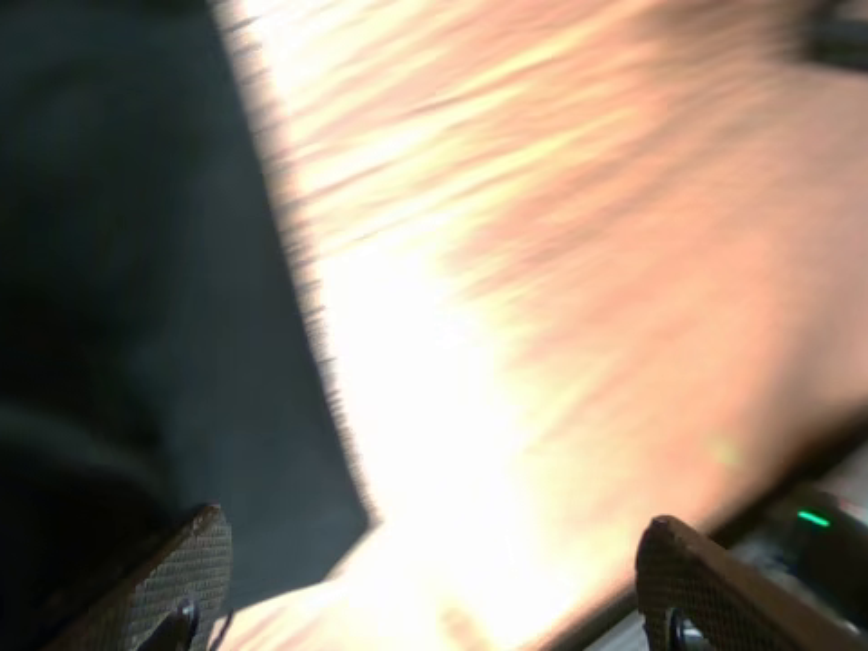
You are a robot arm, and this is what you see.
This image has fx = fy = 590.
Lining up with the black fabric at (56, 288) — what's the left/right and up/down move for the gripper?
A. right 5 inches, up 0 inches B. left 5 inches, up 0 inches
B. left 5 inches, up 0 inches
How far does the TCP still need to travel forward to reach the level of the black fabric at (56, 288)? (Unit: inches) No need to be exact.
4 inches
